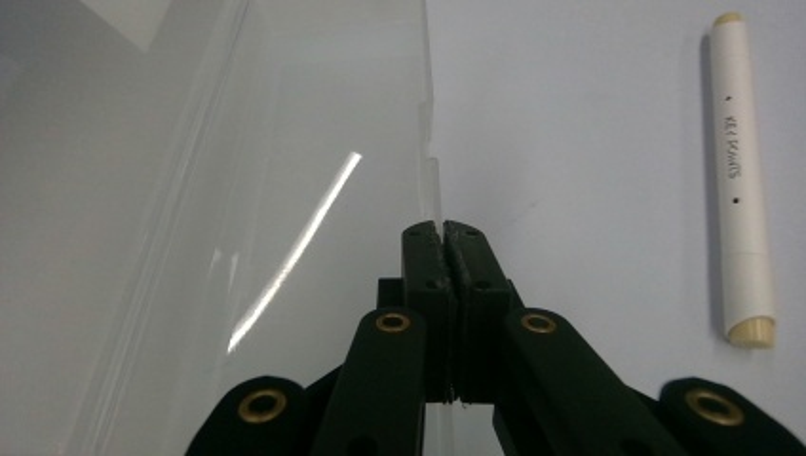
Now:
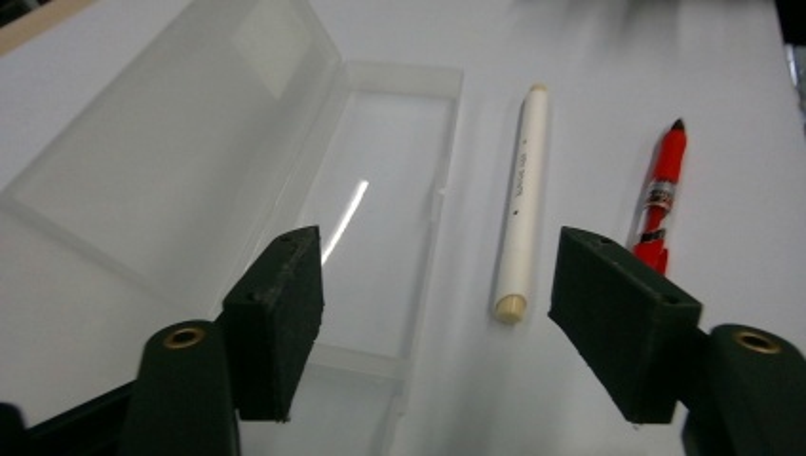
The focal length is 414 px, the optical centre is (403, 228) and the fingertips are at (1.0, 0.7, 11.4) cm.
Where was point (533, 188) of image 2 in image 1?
[756, 165]
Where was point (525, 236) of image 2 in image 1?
[759, 234]
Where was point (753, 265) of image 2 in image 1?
out of view
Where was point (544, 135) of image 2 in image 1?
[752, 87]
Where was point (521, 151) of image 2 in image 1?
[725, 111]
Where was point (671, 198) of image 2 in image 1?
out of view
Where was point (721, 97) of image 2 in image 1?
out of view
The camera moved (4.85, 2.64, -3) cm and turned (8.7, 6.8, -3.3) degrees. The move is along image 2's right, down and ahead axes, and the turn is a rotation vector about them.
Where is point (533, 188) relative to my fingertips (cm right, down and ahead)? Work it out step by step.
Same point in image 1: (756, 165)
Lens distortion: small
Without the rotation = (756, 165) rotated by (-8.7, -6.8, 3.3) degrees = (677, 248)
Shift in x = 677 − 533 = 144 px
Pixels from centre = 677 − 403 = 274 px
Depth = (focal length × move right − pixels from centre × move ahead) / shift = (414 × 4.85 − 274 × (-3)) / 144 = (2007.9 − (-822)) / 144 = 2829.9 / 144 = 19.7 cm
Right of the camera = (x − centre x) × depth / focal length = (533 − 403) × 19.7 / 414 = 6.2 cm
Down from the camera = (y − centre y) × depth / focal length = (188 − 228) × 19.7 / 414 = -1.9 cm
From the fingertips = (right, down, depth) − fingertips = (6.2, -1.9, 19.7) − (1.0, 0.7, 11.4) = (5.2, -2.6, 8.3) cm
If I closed now, would that point be between the fingertips? no
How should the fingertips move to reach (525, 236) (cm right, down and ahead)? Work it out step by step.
Same point in image 1: (759, 234)
Lens distortion: small
Without the rotation = (759, 234) rotated by (-8.7, -6.8, 3.3) degrees = (683, 312)
Shift in x = 683 − 525 = 158 px
Pixels from centre = 683 − 403 = 280 px
Depth = (focal length × move right − pixels from centre × move ahead) / shift = (414 × 4.85 − 280 × (-3)) / 158 = (2007.9 − (-840)) / 158 = 2847.9 / 158 = 18.0 cm
Right of the camera = (x − centre x) × depth / focal length = (525 − 403) × 18.0 / 414 = 5.3 cm
Down from the camera = (y − centre y) × depth / focal length = (236 − 228) × 18.0 / 414 = 0.3 cm
From the fingertips = (right, down, depth) − fingertips = (5.3, 0.3, 18.0) − (1.0, 0.7, 11.4) = (4.3, -0.4, 6.6) cm
If I closed now, would that point be between the fingertips? no
